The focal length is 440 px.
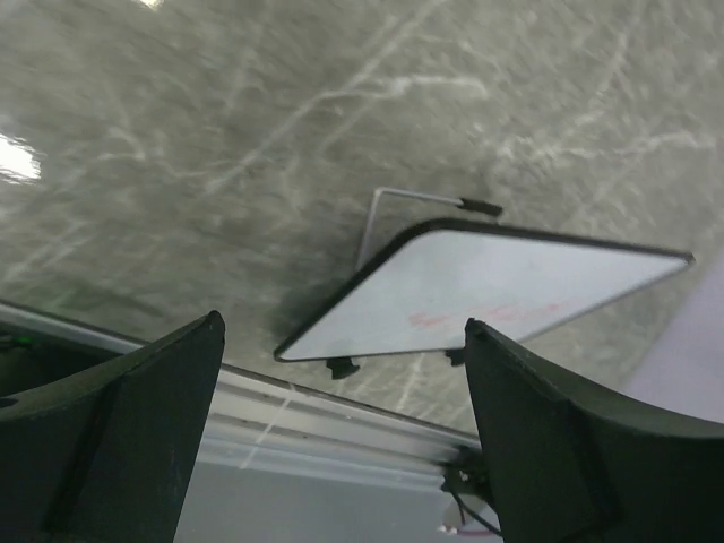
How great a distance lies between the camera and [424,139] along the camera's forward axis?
371mm

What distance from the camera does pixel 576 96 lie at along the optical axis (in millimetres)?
439

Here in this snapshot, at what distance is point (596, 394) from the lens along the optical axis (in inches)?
3.27

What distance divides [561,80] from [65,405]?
0.471 metres

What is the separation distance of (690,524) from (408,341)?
0.339 meters

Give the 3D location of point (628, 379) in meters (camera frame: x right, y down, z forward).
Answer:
(0.478, 0.188, 0.782)

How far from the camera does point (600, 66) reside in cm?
43.8

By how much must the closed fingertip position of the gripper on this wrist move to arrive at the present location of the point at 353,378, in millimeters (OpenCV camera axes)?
(-1, 86, 292)

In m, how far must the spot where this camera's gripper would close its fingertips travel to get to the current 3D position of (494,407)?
0.056

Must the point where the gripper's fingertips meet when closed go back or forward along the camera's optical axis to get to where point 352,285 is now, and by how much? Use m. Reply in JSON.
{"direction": "forward", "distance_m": 0.104}

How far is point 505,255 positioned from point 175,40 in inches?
9.08

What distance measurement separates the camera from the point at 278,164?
318 mm

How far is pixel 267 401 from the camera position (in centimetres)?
39.7

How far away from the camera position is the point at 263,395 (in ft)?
1.285

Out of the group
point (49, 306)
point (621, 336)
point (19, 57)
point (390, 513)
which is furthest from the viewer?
point (621, 336)

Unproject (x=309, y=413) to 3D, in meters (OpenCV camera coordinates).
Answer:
(-0.049, 0.135, 0.429)

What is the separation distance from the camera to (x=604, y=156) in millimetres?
498

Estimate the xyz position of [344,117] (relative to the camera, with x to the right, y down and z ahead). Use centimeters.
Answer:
(-1.2, -11.7, 32.8)

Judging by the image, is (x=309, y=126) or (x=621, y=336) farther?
(x=621, y=336)

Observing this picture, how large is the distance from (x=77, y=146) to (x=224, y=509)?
1.139 feet

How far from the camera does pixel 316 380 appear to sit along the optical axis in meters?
0.418

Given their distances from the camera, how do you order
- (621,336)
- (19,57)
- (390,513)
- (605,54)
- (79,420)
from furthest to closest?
(621,336)
(390,513)
(605,54)
(19,57)
(79,420)

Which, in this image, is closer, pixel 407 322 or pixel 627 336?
pixel 407 322

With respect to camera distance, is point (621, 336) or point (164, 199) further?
point (621, 336)

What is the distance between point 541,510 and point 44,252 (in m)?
0.299

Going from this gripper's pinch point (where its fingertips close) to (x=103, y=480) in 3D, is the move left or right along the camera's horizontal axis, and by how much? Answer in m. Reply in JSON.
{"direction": "left", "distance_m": 0.042}

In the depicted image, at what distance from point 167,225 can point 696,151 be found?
26.27 inches
